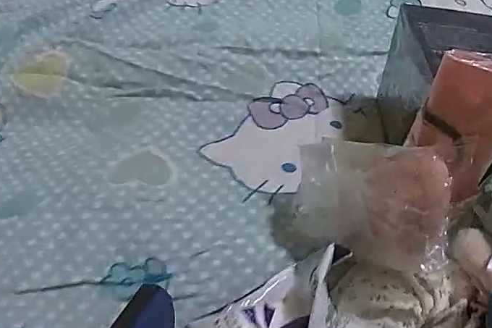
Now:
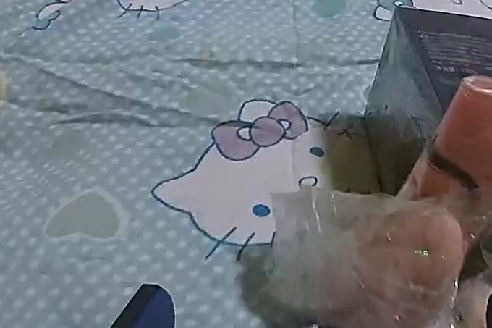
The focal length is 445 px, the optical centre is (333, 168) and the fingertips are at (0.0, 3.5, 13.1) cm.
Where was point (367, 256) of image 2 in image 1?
[373, 185]
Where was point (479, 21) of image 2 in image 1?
[475, 16]
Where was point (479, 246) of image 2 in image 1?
[470, 200]
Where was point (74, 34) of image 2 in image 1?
[127, 23]
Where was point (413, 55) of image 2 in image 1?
[414, 42]
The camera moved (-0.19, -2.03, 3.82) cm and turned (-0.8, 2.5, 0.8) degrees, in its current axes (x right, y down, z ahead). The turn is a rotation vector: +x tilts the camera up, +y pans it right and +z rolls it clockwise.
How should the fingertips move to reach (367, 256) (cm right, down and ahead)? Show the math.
Same point in image 1: (373, 185)
Lens distortion: small
With the camera's turn undone = (373, 185) rotated by (0.8, -2.5, -0.8) degrees = (354, 178)
Parallax in y = 178 - 256 = -78 px
Pixels from centre = 178 - 168 = 10 px
Depth = (focal length * move down - pixels from centre * move ahead) / parallax = (445 * (-2.03) - 10 * 3.82) / (-78) = (-903.35 - 38.2) / (-78) = -941.55 / (-78) = 12.1 cm
Right of the camera = (x - centre x) * depth / focal length = (367 - 333) * 12.1 / 445 = 0.9 cm
Down from the camera = (y - centre y) * depth / focal length = (256 - 168) * 12.1 / 445 = 2.4 cm
From the fingertips = (right, down, depth) - fingertips = (0.9, 2.4, 12.1) - (0.0, 3.5, 13.1) = (0.9, -1.1, -1.0) cm
Between the fingers? maybe
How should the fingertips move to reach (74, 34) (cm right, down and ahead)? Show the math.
Same point in image 1: (127, 23)
Lens distortion: too large to triangulate
Depth by eye ~ 19.9 cm
Right of the camera ~ -13.7 cm
Down from the camera ~ -7.1 cm
From the fingertips = (right, down, depth) - fingertips = (-13.7, -7.1, 19.9) - (0.0, 3.5, 13.1) = (-13.7, -10.6, 6.8) cm
Between the fingers? no
